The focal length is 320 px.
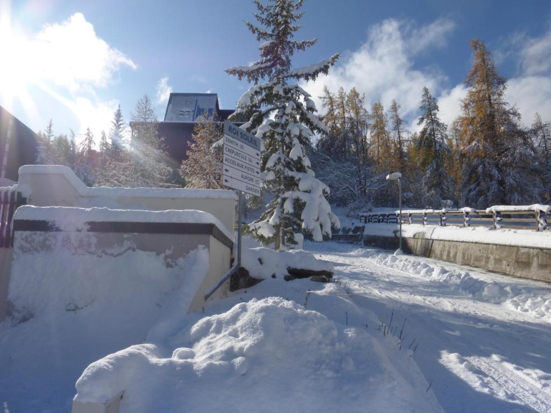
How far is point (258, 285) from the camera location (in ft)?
22.1

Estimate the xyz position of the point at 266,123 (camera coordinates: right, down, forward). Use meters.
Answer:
(-0.38, -3.55, 13.50)

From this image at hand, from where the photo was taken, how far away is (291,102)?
13844mm

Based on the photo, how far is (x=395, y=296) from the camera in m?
8.02

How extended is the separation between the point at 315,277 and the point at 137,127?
28382 millimetres

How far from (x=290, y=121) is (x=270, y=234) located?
504 cm

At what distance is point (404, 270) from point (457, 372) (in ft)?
33.3

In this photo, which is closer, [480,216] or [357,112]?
[480,216]

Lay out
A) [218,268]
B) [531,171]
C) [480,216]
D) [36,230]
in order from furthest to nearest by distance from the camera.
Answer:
[531,171] > [480,216] > [218,268] > [36,230]

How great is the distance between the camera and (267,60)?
1511 cm

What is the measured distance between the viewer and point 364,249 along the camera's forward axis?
74.5 feet

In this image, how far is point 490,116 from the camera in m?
23.2

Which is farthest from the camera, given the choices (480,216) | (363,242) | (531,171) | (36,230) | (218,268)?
(363,242)

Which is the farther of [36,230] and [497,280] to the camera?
[497,280]

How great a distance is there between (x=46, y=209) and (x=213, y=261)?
2.56m

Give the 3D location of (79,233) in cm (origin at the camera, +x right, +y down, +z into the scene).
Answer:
(-282, 39, 454)

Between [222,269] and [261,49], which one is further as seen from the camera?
[261,49]

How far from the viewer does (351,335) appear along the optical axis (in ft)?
9.27

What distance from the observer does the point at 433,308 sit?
709 centimetres

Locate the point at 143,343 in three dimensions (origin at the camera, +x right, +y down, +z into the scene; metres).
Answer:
(-1.22, 1.27, 2.93)

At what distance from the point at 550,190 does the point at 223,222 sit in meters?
31.3

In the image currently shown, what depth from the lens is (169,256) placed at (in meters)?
4.59

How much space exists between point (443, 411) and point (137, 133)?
1261 inches
